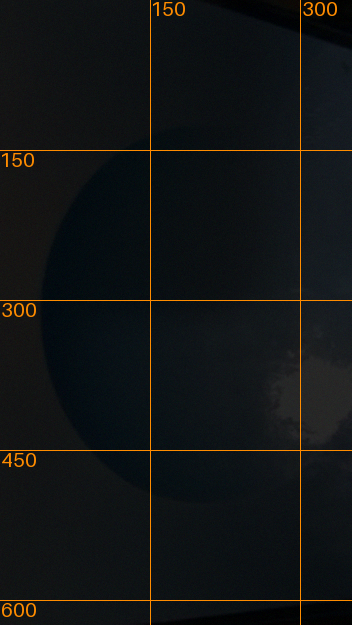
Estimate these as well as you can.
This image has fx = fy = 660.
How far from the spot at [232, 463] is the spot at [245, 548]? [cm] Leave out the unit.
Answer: 1.1
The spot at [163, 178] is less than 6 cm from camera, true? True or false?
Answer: False
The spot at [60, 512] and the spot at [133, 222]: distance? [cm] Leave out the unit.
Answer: 3.2
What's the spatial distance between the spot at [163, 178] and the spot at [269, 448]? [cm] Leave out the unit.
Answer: 3.5
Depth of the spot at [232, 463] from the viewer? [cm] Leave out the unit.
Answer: 7.9
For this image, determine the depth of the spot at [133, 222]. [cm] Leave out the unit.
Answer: 7.4
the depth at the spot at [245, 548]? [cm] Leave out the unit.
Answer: 8.0
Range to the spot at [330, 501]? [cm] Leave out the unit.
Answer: 8.6
